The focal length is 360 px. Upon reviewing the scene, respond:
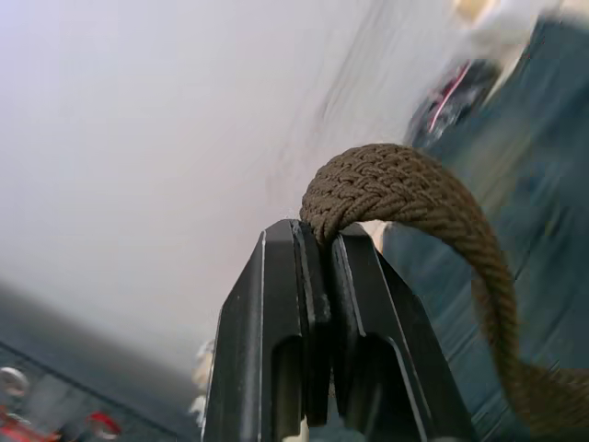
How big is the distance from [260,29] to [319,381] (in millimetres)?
659

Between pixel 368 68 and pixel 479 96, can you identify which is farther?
pixel 368 68

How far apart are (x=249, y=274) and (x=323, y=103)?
606mm

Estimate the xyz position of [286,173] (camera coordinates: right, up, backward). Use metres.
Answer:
(-0.014, 0.087, -0.702)

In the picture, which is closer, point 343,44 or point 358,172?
point 358,172

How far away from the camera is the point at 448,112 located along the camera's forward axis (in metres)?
0.470

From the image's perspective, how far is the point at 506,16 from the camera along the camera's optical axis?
1.311 ft

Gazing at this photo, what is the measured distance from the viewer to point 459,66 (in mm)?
504

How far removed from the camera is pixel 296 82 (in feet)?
2.073

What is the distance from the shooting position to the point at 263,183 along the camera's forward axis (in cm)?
72.3

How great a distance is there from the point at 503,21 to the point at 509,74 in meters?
0.060

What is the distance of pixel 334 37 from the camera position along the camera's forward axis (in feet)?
1.925

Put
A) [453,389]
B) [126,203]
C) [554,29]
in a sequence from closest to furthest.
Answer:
[453,389]
[554,29]
[126,203]

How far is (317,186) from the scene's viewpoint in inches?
3.42

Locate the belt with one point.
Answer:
[406, 184]

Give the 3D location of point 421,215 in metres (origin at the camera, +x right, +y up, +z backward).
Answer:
(0.026, 0.001, -0.075)

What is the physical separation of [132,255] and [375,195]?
0.888 metres

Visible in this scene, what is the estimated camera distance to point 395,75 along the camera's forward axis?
580mm
